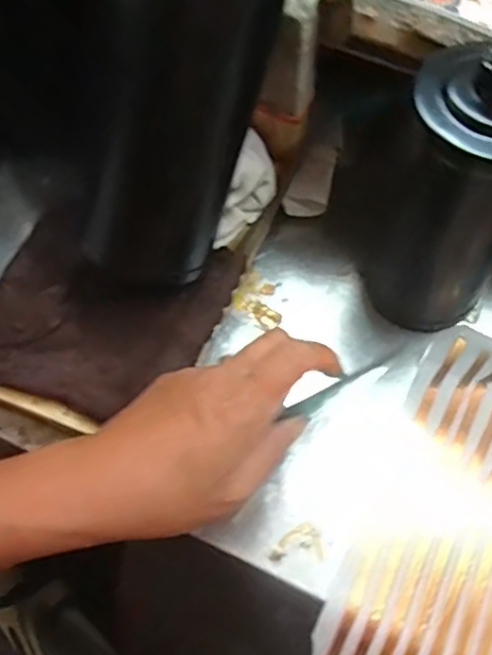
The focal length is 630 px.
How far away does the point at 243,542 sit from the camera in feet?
1.202

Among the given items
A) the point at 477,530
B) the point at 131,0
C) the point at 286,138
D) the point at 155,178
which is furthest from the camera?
the point at 286,138

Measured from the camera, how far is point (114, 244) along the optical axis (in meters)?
0.360

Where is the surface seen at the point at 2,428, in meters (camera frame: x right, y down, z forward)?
(-0.149, 0.062, 0.398)

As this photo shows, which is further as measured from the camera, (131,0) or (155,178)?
(155,178)

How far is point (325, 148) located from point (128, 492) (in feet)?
0.946

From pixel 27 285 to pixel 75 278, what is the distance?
2.8 cm

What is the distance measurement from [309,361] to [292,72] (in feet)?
0.557

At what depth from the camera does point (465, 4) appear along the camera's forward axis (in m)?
0.361

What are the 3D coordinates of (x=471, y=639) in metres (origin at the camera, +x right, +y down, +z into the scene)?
(0.126, 0.175, 0.342)

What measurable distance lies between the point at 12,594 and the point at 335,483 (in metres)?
0.283

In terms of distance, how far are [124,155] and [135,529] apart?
0.185 m

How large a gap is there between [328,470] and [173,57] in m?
0.242

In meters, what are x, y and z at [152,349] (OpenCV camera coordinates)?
(-0.054, 0.013, 0.375)

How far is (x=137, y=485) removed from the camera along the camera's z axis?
0.943 ft

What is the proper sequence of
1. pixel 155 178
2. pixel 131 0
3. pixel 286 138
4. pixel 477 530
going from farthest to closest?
pixel 286 138 → pixel 477 530 → pixel 155 178 → pixel 131 0

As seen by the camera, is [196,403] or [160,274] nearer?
[196,403]

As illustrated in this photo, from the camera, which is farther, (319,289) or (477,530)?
(319,289)

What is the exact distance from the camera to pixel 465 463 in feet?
1.250

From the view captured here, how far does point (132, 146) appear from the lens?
1.059 ft

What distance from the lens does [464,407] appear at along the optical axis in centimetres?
39.1

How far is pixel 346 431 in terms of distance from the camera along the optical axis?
0.392m

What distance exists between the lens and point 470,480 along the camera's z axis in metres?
0.377
